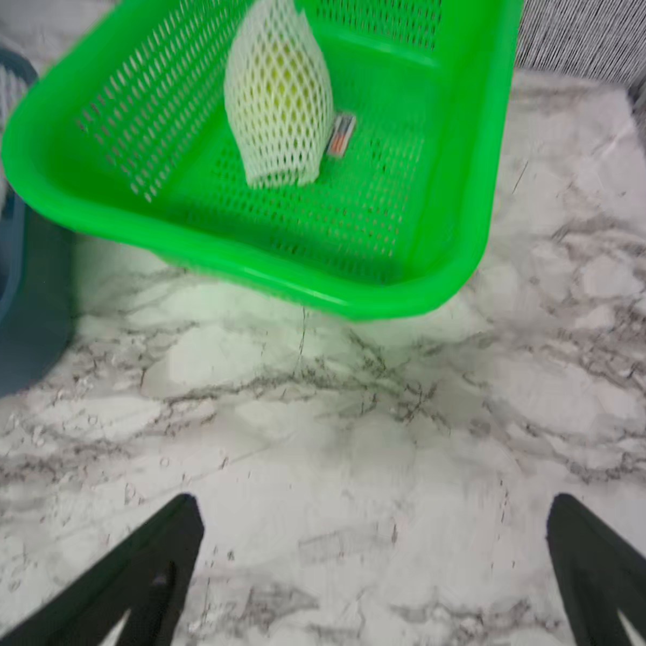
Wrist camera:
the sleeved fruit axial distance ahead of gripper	243 millimetres
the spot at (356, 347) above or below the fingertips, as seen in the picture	above
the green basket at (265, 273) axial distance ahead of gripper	104 millimetres
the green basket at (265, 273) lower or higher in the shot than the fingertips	higher
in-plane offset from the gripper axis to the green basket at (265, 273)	left by 56 millimetres, up by 25 millimetres
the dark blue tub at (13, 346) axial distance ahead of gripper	104 millimetres
